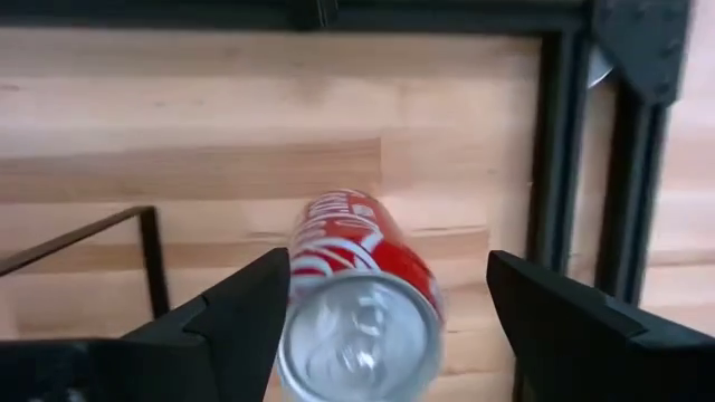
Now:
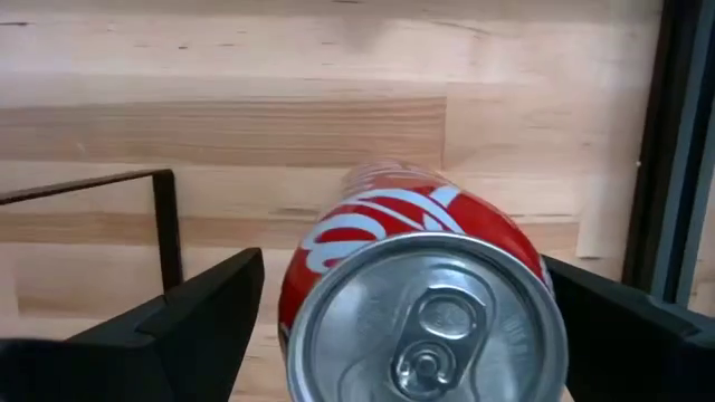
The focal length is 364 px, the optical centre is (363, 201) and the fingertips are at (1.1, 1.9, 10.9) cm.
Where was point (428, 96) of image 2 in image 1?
[366, 138]
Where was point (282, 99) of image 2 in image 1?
[248, 145]
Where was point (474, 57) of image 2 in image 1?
[401, 107]
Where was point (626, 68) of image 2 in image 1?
[517, 113]
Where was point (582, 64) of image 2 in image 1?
[485, 110]
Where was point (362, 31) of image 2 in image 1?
[312, 90]
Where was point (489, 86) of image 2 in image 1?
[414, 129]
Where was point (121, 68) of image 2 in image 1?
[106, 123]
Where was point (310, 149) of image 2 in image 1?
[273, 184]
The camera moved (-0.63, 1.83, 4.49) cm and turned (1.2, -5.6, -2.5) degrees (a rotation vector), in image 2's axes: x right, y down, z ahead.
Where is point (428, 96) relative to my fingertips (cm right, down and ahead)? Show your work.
Same point in image 1: (366, 138)
Lens distortion: small
Corrected for the turn = (366, 138) rotated by (-1.2, 5.6, 2.5) degrees = (404, 146)
Parallax in y = 146 - 96 = 50 px
Pixels from centre = 146 - 201 = -55 px
Depth = (focal length * move down - pixels from centre * move ahead) / parallax = (364 * 1.83 - (-55) * 4.49) / 50 = (666.12 - (-246.95)) / 50 = 913.07 / 50 = 18.3 cm
Right of the camera = (x - centre x) * depth / focal length = (428 - 363) * 18.3 / 364 = 3.3 cm
Down from the camera = (y - centre y) * depth / focal length = (96 - 201) * 18.3 / 364 = -5.3 cm
From the fingertips = (right, down, depth) - fingertips = (3.3, -5.3, 18.3) - (1.1, 1.9, 10.9) = (2.2, -7.2, 7.4) cm
Between the fingers? no
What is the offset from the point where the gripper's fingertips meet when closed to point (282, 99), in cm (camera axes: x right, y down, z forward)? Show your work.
Same point in image 1: (248, 145)
Lens distortion: small
Corrected for the turn = (248, 145) rotated by (-1.2, 5.6, 2.5) degrees = (289, 150)
Parallax in y = 150 - 99 = 51 px
Pixels from centre = 150 - 201 = -51 px
Depth = (focal length * move down - pixels from centre * move ahead) / parallax = (364 * 1.83 - (-51) * 4.49) / 51 = (666.12 - (-228.99)) / 51 = 895.11 / 51 = 17.6 cm
Right of the camera = (x - centre x) * depth / focal length = (282 - 363) * 17.6 / 364 = -3.9 cm
Down from the camera = (y - centre y) * depth / focal length = (99 - 201) * 17.6 / 364 = -4.9 cm
From the fingertips = (right, down, depth) - fingertips = (-3.9, -4.9, 17.6) - (1.1, 1.9, 10.9) = (-5.0, -6.8, 6.7) cm
Between the fingers? no
